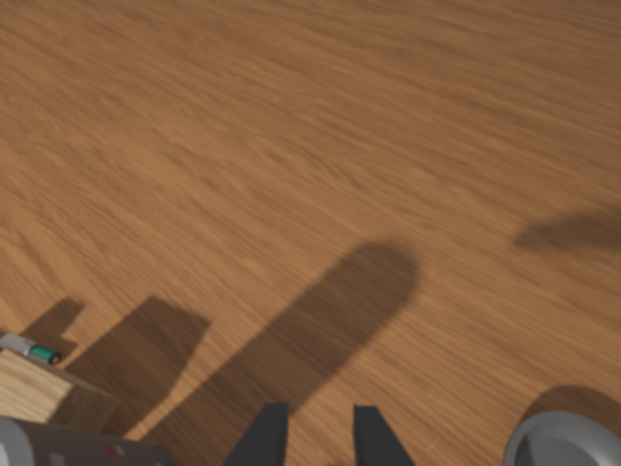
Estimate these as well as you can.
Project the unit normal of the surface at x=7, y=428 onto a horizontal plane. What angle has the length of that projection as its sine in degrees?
47 degrees
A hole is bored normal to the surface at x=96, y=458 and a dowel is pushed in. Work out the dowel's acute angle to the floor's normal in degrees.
90 degrees
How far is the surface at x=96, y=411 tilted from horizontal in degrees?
90 degrees
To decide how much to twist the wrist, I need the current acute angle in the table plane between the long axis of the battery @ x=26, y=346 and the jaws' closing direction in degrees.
17 degrees
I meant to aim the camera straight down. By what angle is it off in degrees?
34 degrees
